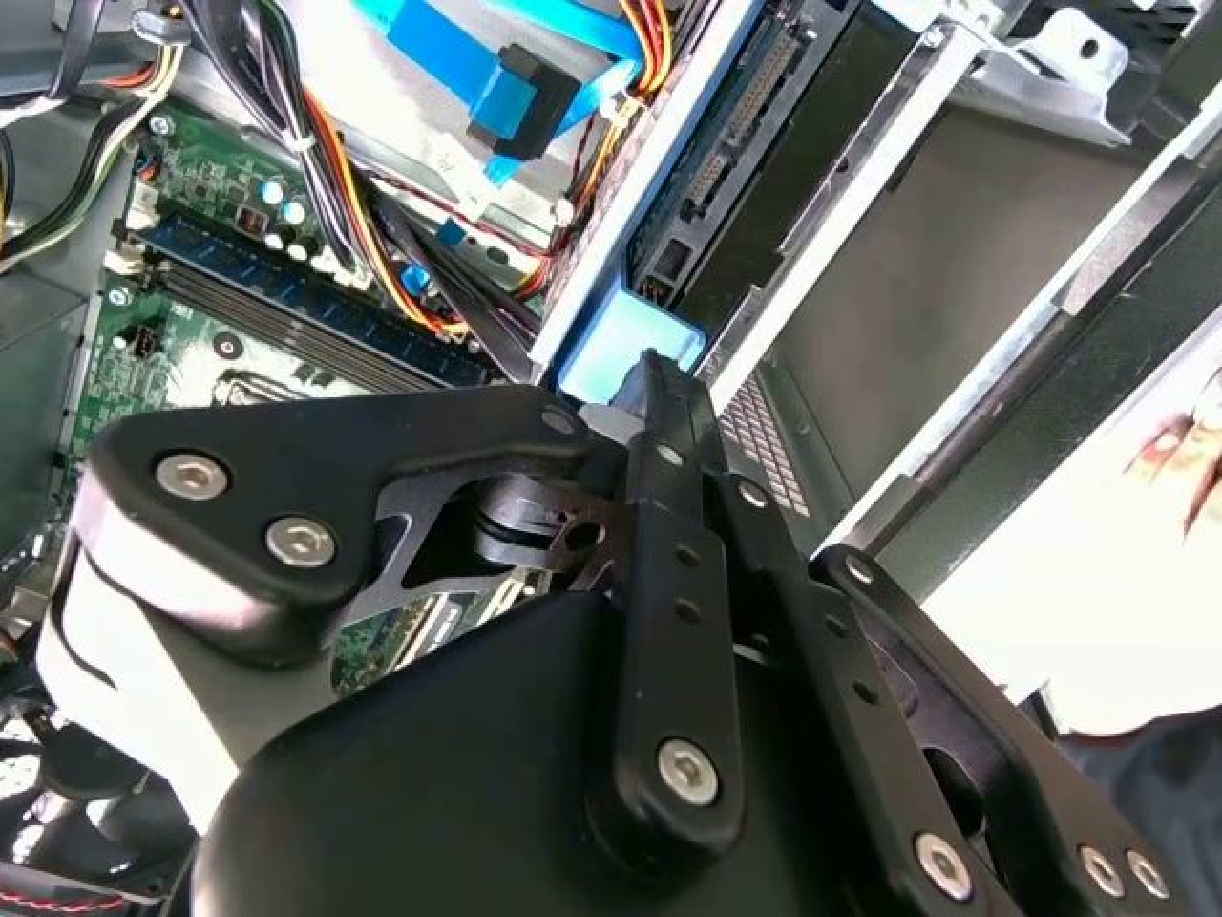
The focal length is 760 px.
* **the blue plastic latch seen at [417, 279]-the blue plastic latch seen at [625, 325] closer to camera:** blue plastic latch seen at [625, 325]
